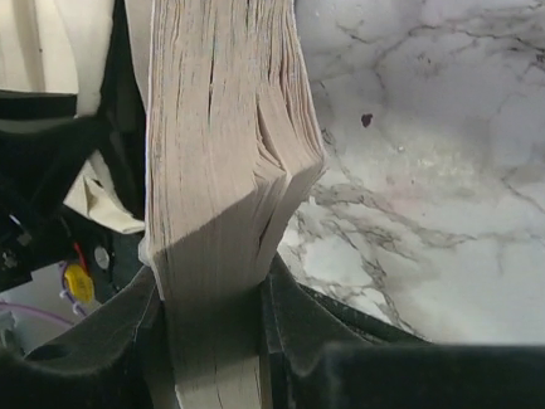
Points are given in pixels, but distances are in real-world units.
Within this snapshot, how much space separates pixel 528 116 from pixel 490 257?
0.276 ft

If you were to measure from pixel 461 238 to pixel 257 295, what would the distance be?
21.6 cm

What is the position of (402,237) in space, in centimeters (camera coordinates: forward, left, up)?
(32.9, -8.4, -2.1)

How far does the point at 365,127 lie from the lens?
0.323m

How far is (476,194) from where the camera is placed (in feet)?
0.952

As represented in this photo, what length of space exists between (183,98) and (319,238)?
0.894 feet

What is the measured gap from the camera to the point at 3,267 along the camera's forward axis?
1.733ft

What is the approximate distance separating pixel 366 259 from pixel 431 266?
0.046 metres

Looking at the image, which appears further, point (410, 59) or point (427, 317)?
point (427, 317)

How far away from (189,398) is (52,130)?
8.08 inches

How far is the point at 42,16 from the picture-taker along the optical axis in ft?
1.291

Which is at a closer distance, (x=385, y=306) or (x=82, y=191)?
(x=385, y=306)

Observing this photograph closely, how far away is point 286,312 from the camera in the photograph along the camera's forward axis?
9.2cm

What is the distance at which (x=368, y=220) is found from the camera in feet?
1.120

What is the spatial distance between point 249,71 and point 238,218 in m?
0.035

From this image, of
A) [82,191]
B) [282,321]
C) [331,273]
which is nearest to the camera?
[282,321]

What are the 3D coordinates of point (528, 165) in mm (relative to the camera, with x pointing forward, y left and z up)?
(268, -136, 21)

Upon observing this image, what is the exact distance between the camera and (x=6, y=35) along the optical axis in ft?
1.302

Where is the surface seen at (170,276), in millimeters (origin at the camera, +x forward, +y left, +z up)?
(110, 23, -16)

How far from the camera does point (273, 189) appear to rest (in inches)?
4.28

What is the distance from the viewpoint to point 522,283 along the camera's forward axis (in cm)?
28.7

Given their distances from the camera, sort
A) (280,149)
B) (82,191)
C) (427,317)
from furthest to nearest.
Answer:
(82,191)
(427,317)
(280,149)

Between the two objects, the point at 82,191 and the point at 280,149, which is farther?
the point at 82,191
